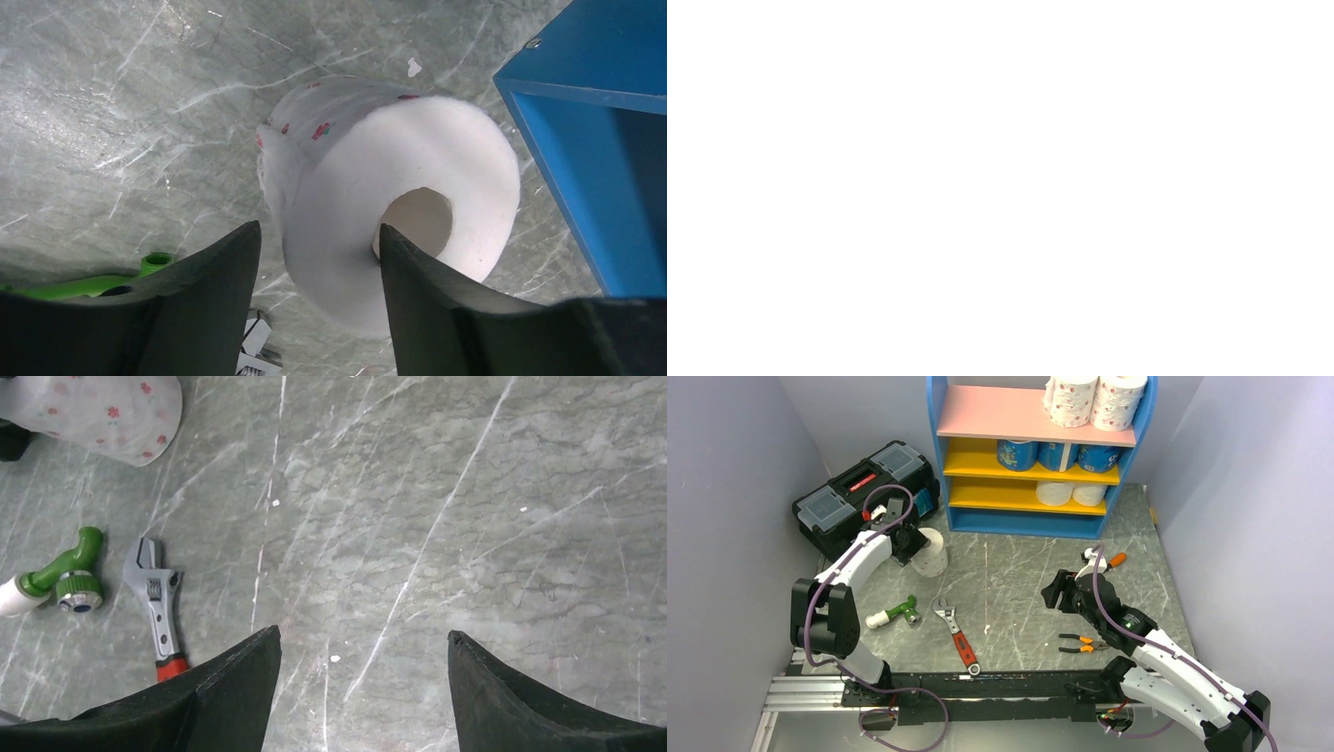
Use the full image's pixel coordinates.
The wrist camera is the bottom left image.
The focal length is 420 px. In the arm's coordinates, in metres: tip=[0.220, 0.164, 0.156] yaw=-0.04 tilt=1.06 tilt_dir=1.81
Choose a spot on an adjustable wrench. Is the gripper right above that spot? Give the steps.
Adjustable wrench: at (158, 608)
Going straight down, the gripper lands at: (466, 639)
Gap right in the image ≈ -0.287 m
Gap up in the image ≈ 0.028 m
Image right, in the arm's axes = (cos(yaw), sin(yaw)) = (cos(-0.04), sin(-0.04)) = (0.999, -0.040)
Image up, in the arm's axes = (-sin(yaw), cos(yaw)) = (0.040, 0.999)
Move = gap right × image right + gap up × image up = -0.287 × (0.999, -0.040) + 0.028 × (0.040, 0.999) = (-0.286, 0.039) m
New position = tip + move = (0.220, 0.164) + (-0.286, 0.039) = (-0.066, 0.203) m
Length of the move = √((-0.286)² + 0.039²) = 0.289 m
Lined up (within 0.02 m)? 0.289 ≥ 0.02, so no
